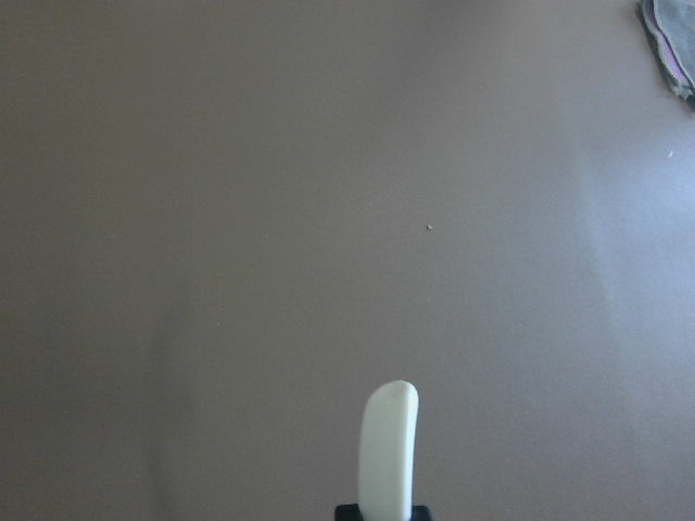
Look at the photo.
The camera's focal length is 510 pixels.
Need depth of the spot at (25, 204) from the camera. Give it in m. Roughly is fine.
=> 0.24
Work out how far the spot at (405, 204) is from the camera's viewpoint. Give it in m. Roughly is fine.
=> 0.32
Need the farther of the spot at (621, 157) and the spot at (58, 452) from the camera.
=> spot at (621, 157)
The spot at (226, 157) and the spot at (73, 213): which of them is farther from the lens?
=> spot at (226, 157)
0.48m: is the spot at (72, 40) farther than that from the camera?
=> No
